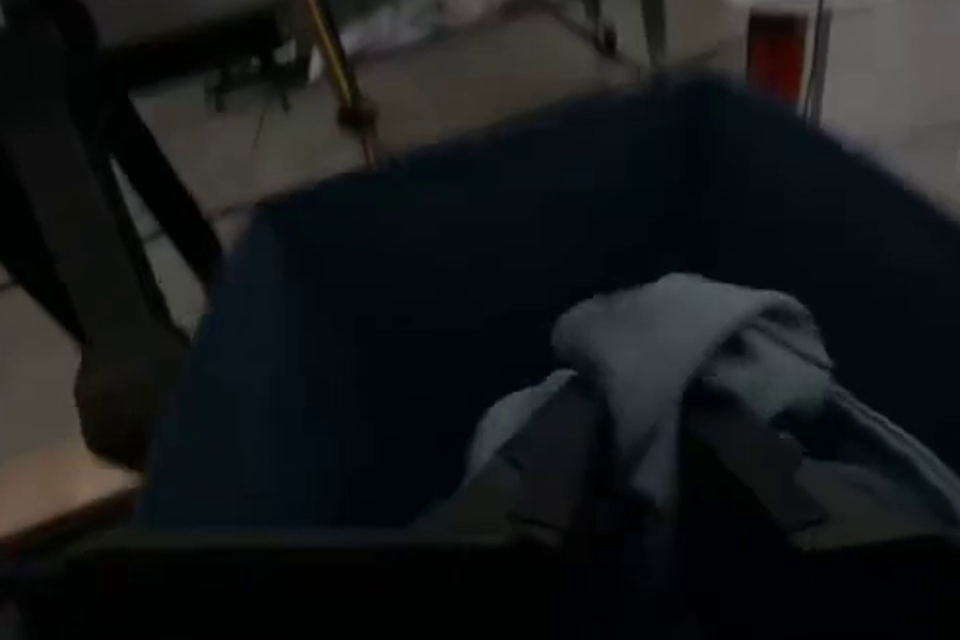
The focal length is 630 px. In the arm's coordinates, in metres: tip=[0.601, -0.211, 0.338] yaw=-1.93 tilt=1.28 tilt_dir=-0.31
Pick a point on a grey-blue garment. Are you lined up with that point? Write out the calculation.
Grey-blue garment: pixel (681, 330)
Spot straight below the gripper: (628, 399)
Error right in the image ≈ 0.010 m
Error up in the image ≈ 0.001 m
Image right, in the arm's axes = (cos(yaw), sin(yaw)) = (cos(-1.93), sin(-1.93)) = (-0.352, -0.936)
Image up, in the arm's axes = (-sin(yaw), cos(yaw)) = (0.936, -0.352)
Move = error right × image right + error up × image up = 0.010 × (-0.352, -0.936) + 0.001 × (0.936, -0.352) = (-0.003, -0.010) m
Target = tip + move = (0.601, -0.211) + (-0.003, -0.010) = (0.598, -0.221) m
Length of the move = √((-0.003)² + (-0.010)²) = 0.010 m
Lined up (within 0.02 m)? 0.010 < 0.02, so yes
